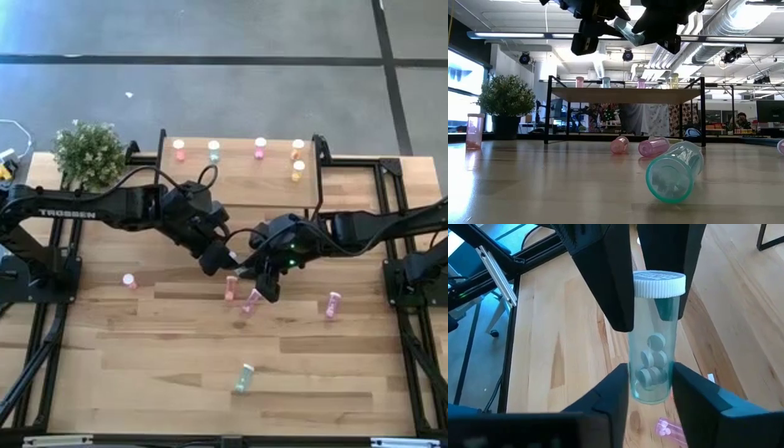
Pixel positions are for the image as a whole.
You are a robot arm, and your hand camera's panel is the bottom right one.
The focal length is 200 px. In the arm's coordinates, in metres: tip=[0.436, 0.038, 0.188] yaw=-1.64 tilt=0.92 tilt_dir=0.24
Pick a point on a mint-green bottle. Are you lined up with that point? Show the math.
Mint-green bottle: pixel (652, 342)
Where the gripper would land if it went straight down: (653, 369)
Offset right in the image ≈ 0.006 m
Offset up in the image ≈ 0.006 m
Image right, in the arm's axes = (cos(yaw), sin(yaw)) = (cos(-1.64), sin(-1.64)) = (-0.069, -0.998)
Image up, in the arm's axes = (-sin(yaw), cos(yaw)) = (0.998, -0.069)
Move = offset right × image right + offset up × image up = 0.006 × (-0.069, -0.998) + 0.006 × (0.998, -0.069) = (0.006, -0.006) m
Goal = tip + move = (0.436, 0.038) + (0.006, -0.006) = (0.442, 0.032) m
Length of the move = √(0.006² + (-0.006)²) = 0.008 m
Lined up (within 0.02 m)? 0.008 < 0.02, so yes
